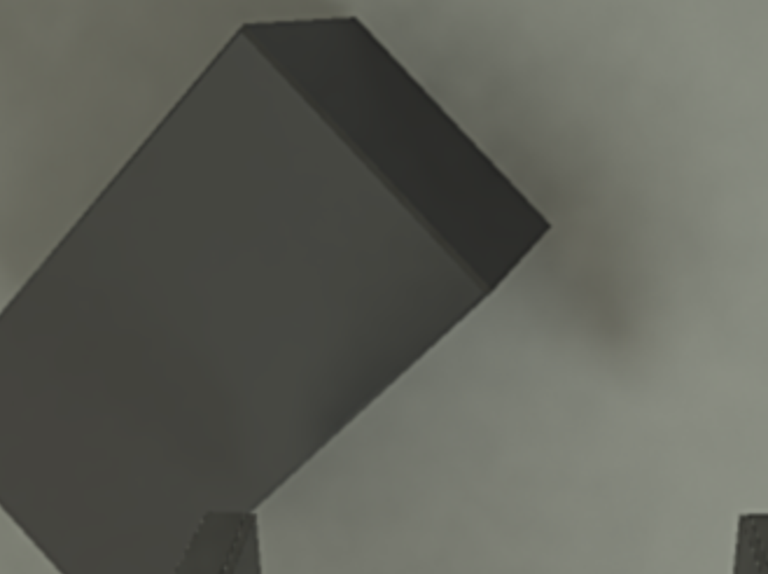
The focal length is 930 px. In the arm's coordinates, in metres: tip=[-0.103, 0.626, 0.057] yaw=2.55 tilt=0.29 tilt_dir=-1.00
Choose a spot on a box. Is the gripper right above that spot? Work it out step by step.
Box: at (229, 304)
Going straight down, the gripper lands at: (568, 410)
Offset right in the picture ≈ -0.043 m
Offset up in the picture ≈ 0.029 m
Picture right, in the arm's axes = (cos(yaw), sin(yaw)) = (cos(2.55), sin(2.55)) = (-0.830, 0.558)
Picture up, in the arm's axes = (-sin(yaw), cos(yaw)) = (-0.558, -0.830)
Move = offset right * picture right + offset up * picture up = -0.043 * (-0.830, 0.558) + 0.029 * (-0.558, -0.830) = (0.020, -0.048) m
Goal = tip + move = (-0.103, 0.626) + (0.020, -0.048) = (-0.083, 0.578) m
Length of the move = sqrt(0.020^2 + (-0.048)^2) = 0.052 m
Lined up (within 0.02 m)? 0.052 >= 0.02, so no
